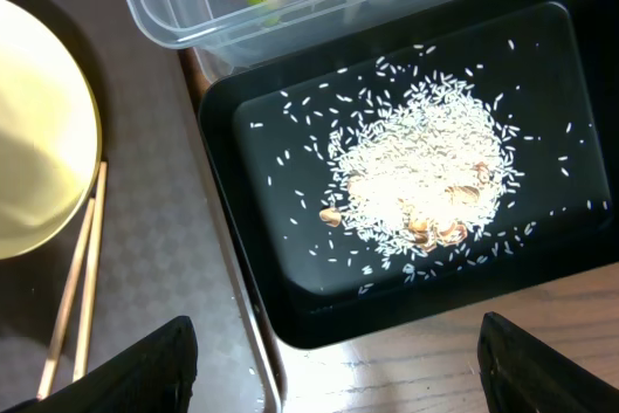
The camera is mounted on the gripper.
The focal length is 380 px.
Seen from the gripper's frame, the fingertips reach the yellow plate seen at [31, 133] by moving 8.7 in to the left, 0.2 in up and 8.0 in forward.
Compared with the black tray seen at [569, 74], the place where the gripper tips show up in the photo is lower.
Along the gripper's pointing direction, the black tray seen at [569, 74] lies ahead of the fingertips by 8.3 in.
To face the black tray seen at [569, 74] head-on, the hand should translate 6.6 in to the right and 1.9 in up.
